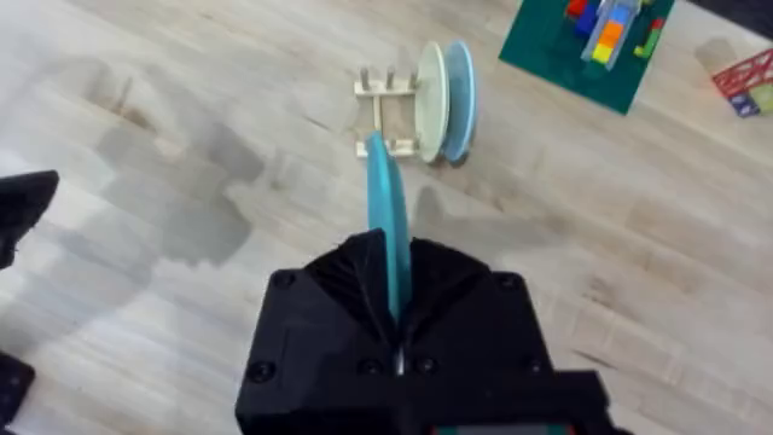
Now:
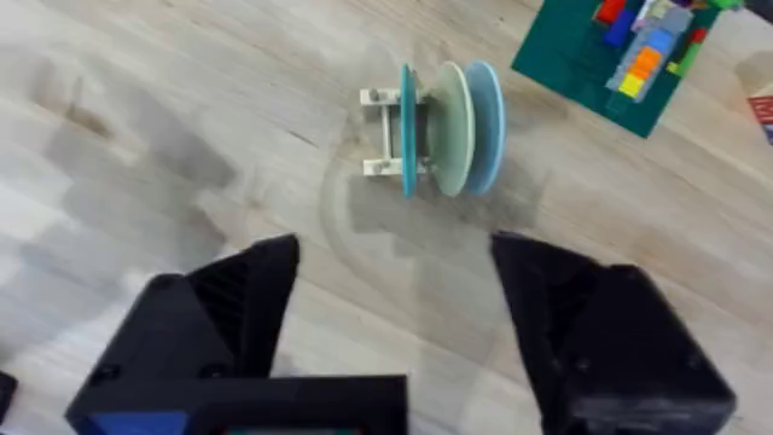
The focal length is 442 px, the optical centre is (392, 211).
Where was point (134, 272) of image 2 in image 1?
[166, 257]
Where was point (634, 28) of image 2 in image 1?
[598, 12]
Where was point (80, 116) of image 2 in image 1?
[126, 112]
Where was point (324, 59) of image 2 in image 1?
[338, 58]
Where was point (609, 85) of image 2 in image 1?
[583, 61]
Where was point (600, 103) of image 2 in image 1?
[580, 85]
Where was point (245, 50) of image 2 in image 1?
[271, 52]
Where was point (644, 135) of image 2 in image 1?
[624, 112]
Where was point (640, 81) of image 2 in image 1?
[608, 50]
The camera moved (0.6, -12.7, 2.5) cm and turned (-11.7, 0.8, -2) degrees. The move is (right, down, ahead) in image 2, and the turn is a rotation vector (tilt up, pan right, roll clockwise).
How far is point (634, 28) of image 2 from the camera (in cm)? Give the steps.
Match in image 1: (598, 12)
Lens distortion: small
Corrected for the turn = (598, 12) rotated by (11.7, -0.8, 2) degrees = (625, -99)
Disparity in y = -99 − 28 = -127 px
Pixels from centre = -99 − 211 = -310 px
Depth = (focal length × move down − pixels from centre × move ahead) ÷ disparity = (442 × (-12.7) − (-310) × 2.5) ÷ (-127) = (-5613.4 − (-775)) ÷ (-127) = -4838.4 ÷ (-127) = 38.1 cm
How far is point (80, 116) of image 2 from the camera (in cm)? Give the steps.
Match in image 1: (126, 112)
Lens distortion: small
Corrected for the turn = (126, 112) rotated by (11.7, -0.8, 2) degrees = (103, -1)
Disparity in y = -1 − 116 = -117 px
Pixels from centre = -1 − 211 = -212 px
Depth = (focal length × move down − pixels from centre × move ahead) ÷ disparity = (442 × (-12.7) − (-212) × 2.5) ÷ (-117) = (-5613.4 − (-530)) ÷ (-117) = -5083.4 ÷ (-117) = 43.4 cm
